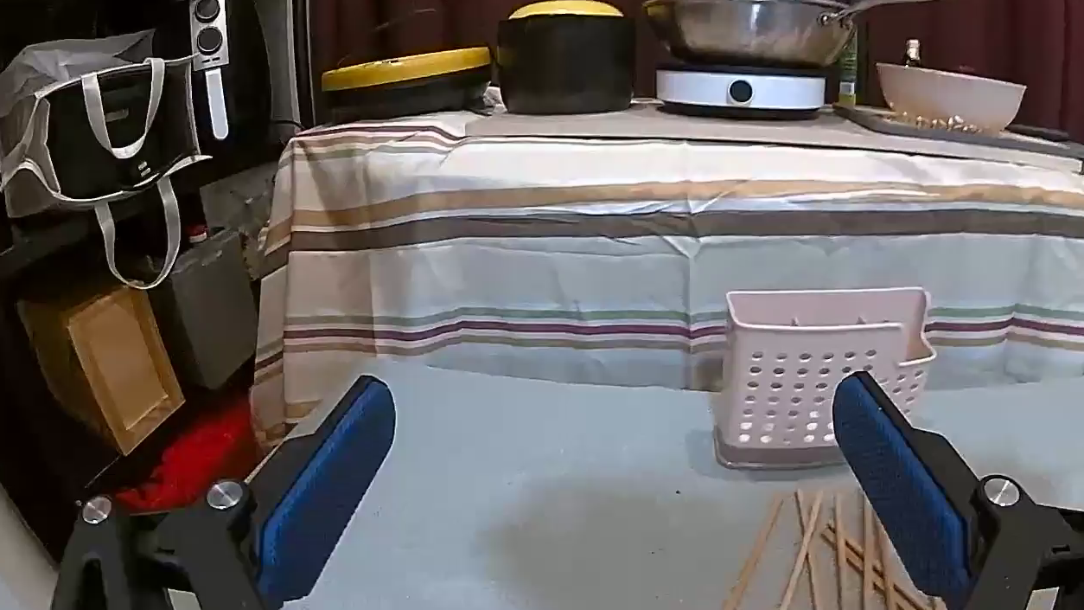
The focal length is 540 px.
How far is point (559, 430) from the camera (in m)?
0.488
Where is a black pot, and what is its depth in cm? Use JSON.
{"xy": [563, 53], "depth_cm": 73.7}
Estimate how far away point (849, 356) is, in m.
0.390
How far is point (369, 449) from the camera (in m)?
0.096
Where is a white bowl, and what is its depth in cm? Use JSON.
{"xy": [933, 95], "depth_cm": 59.9}
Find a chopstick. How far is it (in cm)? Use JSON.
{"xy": [750, 564], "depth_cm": 33.0}
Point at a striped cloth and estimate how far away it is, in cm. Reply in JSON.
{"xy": [506, 255], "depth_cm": 65.1}
